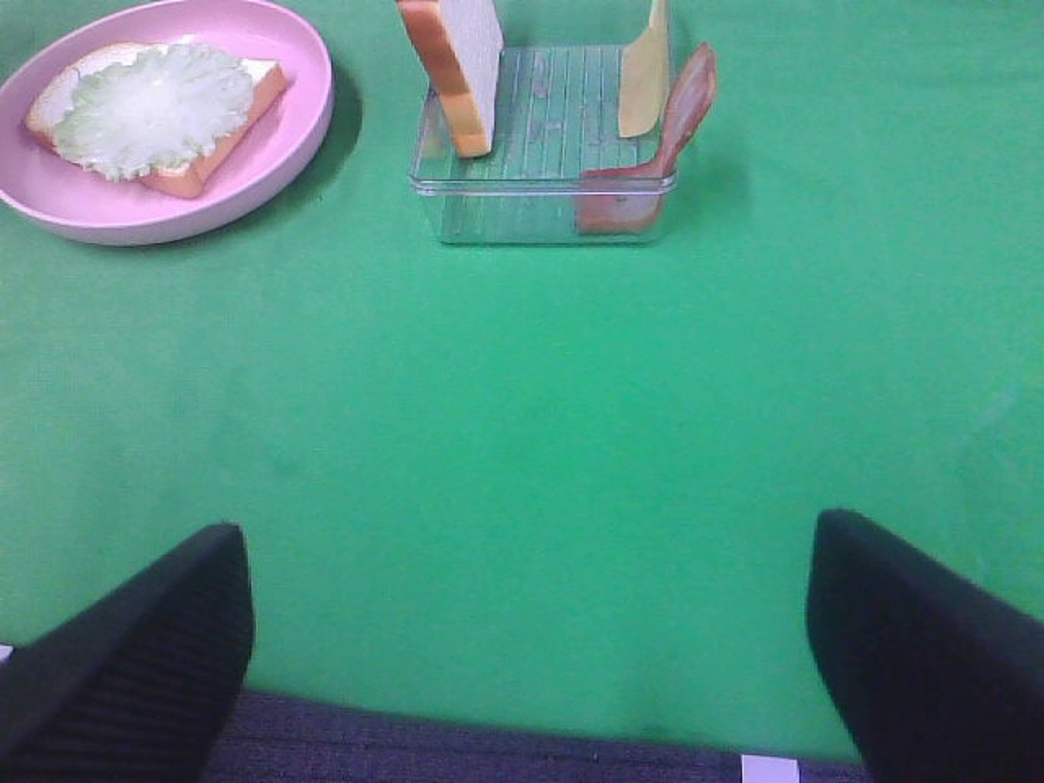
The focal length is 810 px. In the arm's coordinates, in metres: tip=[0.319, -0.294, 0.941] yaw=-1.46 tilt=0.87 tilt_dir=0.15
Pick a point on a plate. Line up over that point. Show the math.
Plate: pixel (85, 207)
Where the gripper would land: (532, 719)
Gap right in the image ≈ -0.250 m
Gap up in the image ≈ 0.270 m
Image right, in the arm's axes = (cos(yaw), sin(yaw)) = (cos(-1.46), sin(-1.46)) = (0.111, -0.994)
Image up, in the arm's axes = (-sin(yaw), cos(yaw)) = (0.994, 0.111)
Move = gap right × image right + gap up × image up = -0.250 × (0.111, -0.994) + 0.270 × (0.994, 0.111) = (0.241, 0.278) m
Target = tip + move = (0.319, -0.294) + (0.241, 0.278) = (0.560, -0.016) m
Distance to move = √(0.241² + 0.278²) = 0.368 m
Lined up already (within 0.02 m)? 0.368 ≥ 0.02, so no
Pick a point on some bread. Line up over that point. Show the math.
Bread: pixel (454, 33)
Where the gripper would land: (532, 719)
Gap right in the image ≈ -0.036 m
Gap up in the image ≈ 0.318 m
Image right, in the arm's axes = (cos(yaw), sin(yaw)) = (cos(-1.46), sin(-1.46)) = (0.111, -0.994)
Image up, in the arm's axes = (-sin(yaw), cos(yaw)) = (0.994, 0.111)
Move = gap right × image right + gap up × image up = -0.036 × (0.111, -0.994) + 0.318 × (0.994, 0.111) = (0.312, 0.071) m
Target = tip + move = (0.319, -0.294) + (0.312, 0.071) = (0.631, -0.223) m
Distance to move = √(0.312² + 0.071²) = 0.320 m
Lined up already (within 0.02 m)? 0.320 ≥ 0.02, so no
